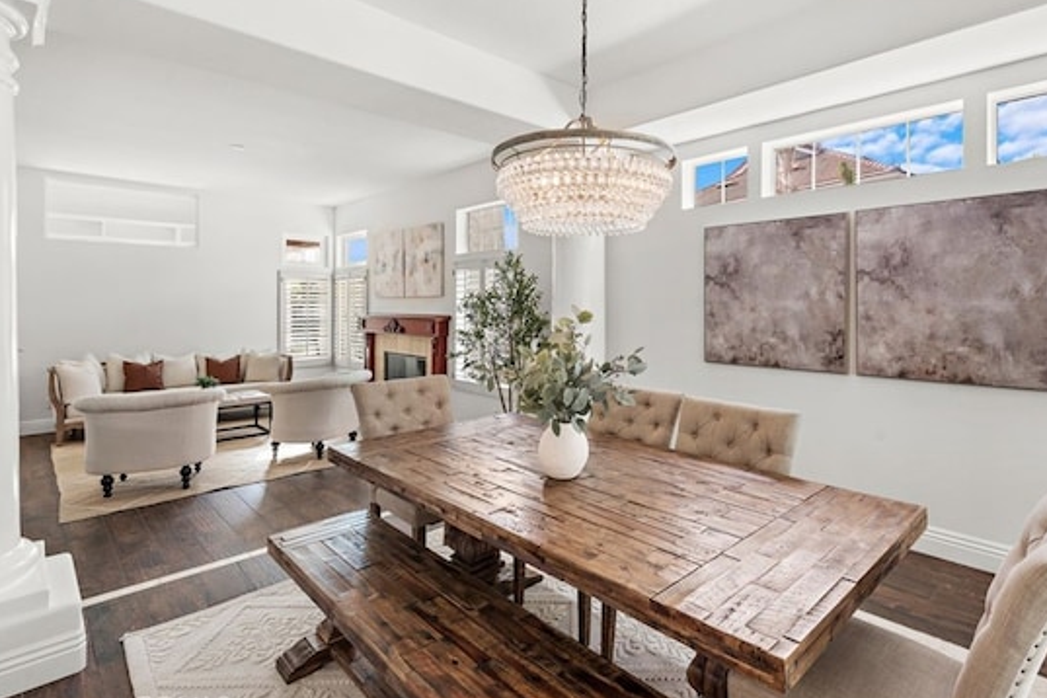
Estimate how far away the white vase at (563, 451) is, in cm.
214.5
